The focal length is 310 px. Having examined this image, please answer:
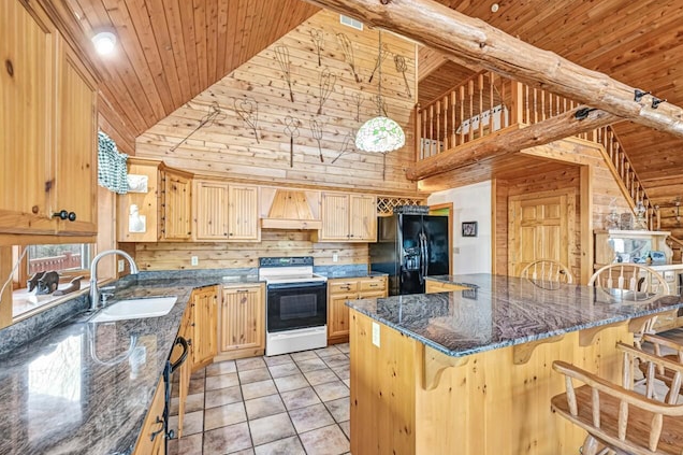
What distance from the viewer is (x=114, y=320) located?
1912 millimetres

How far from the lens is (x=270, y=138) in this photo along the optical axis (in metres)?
4.36

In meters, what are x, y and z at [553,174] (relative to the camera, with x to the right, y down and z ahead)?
(3.34, -0.83, 4.85)

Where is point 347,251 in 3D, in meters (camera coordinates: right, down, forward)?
(0.09, 0.37, 4.88)

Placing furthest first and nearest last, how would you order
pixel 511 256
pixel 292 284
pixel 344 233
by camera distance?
pixel 511 256 > pixel 344 233 > pixel 292 284

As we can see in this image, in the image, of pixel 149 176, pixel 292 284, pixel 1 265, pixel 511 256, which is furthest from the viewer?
pixel 511 256

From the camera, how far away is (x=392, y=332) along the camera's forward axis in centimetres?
158

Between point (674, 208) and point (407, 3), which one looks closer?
point (407, 3)

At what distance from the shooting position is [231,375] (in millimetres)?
3225

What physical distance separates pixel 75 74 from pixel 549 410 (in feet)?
9.80

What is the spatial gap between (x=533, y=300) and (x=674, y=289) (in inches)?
188

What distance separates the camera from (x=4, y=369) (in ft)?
3.92

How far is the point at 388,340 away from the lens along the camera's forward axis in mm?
1609

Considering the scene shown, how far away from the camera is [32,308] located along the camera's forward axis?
1631 millimetres

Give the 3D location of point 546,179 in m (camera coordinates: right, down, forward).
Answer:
(3.29, -0.78, 4.95)

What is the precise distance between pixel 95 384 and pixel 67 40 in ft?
4.40

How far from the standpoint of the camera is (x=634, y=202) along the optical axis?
196 inches

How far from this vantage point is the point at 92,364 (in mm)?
1239

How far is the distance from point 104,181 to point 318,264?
281 centimetres

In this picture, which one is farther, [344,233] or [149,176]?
[344,233]

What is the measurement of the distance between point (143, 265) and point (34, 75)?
318cm

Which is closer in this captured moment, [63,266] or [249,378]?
[63,266]

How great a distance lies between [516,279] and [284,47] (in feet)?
13.5
